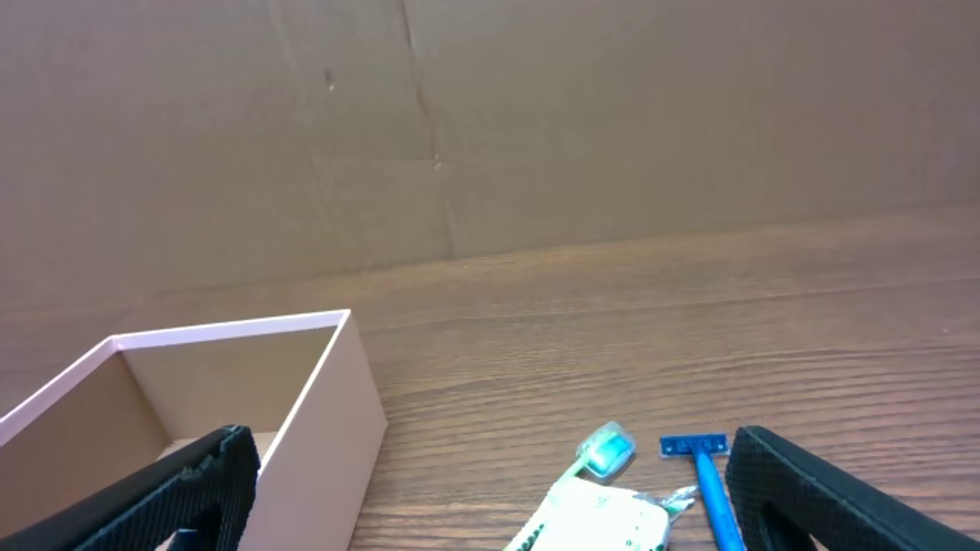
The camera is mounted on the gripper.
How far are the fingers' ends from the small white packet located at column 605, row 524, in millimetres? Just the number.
194
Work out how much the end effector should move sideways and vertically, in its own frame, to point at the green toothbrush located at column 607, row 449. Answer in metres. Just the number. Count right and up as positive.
[+0.075, -0.159]
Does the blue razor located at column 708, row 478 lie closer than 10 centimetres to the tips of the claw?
no
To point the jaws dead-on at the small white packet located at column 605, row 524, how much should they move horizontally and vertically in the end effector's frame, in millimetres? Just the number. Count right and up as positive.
[+61, -151]
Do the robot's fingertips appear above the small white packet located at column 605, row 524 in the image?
yes
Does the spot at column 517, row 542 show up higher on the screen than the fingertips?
no
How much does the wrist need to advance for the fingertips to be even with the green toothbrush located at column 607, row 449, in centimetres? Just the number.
16.6
